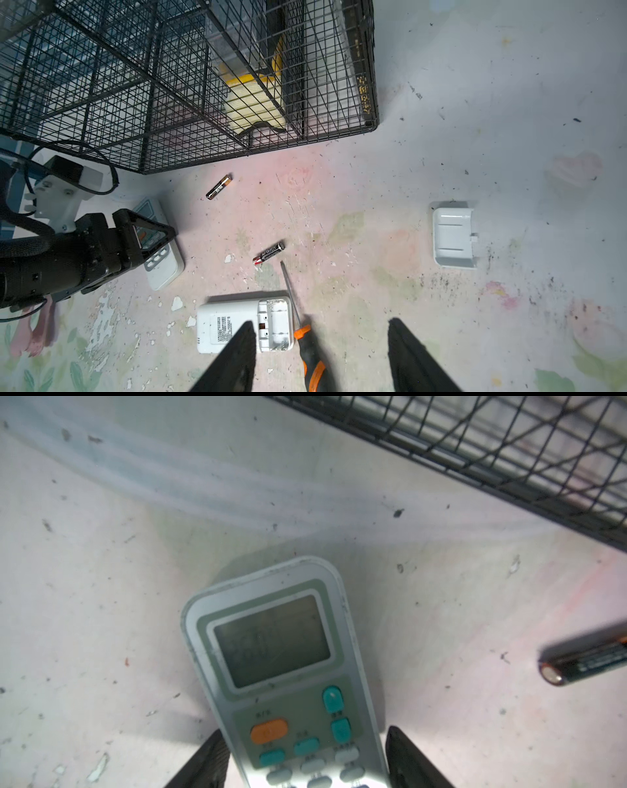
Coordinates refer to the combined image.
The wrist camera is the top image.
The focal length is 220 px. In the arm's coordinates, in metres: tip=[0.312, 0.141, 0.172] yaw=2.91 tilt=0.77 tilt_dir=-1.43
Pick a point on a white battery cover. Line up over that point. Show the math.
White battery cover: at (454, 238)
Spot straight below the gripper: (365, 290)
Offset right in the image ≈ 0.093 m
Offset up in the image ≈ 0.050 m
Image right, in the arm's axes = (cos(yaw), sin(yaw)) = (cos(2.91), sin(2.91)) = (-0.973, 0.230)
Image up, in the arm's axes = (-sin(yaw), cos(yaw)) = (-0.230, -0.973)
Move = offset right * image right + offset up * image up = 0.093 * (-0.973, 0.230) + 0.050 * (-0.230, -0.973) = (-0.102, -0.027) m
New position = tip + move = (0.312, 0.141) + (-0.102, -0.027) = (0.210, 0.114) m
Distance to move = sqrt((-0.102)^2 + (-0.027)^2) = 0.106 m
Lined up before moving (within 0.02 m)? 0.106 >= 0.02, so no
